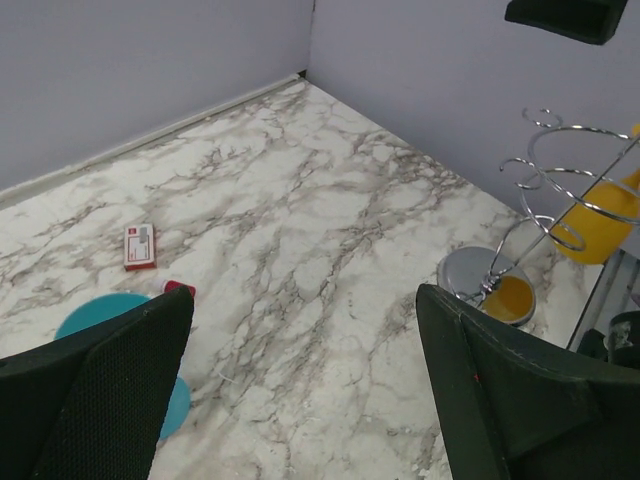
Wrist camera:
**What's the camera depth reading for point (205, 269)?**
The camera is separated from point (205, 269) by 53.5 cm.

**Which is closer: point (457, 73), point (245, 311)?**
Point (457, 73) and point (245, 311) differ in depth, and the closer of them is point (245, 311).

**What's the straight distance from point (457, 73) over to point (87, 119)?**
As the crow flies, point (457, 73) to point (87, 119) is 63.3 cm.

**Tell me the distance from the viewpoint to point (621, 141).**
From the viewpoint of this photo, point (621, 141) is 60.2 cm away.

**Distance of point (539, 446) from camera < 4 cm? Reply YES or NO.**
NO

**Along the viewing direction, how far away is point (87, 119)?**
The camera sees point (87, 119) at a depth of 60.2 cm.

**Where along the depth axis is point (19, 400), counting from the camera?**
The camera is separated from point (19, 400) by 6.3 cm.

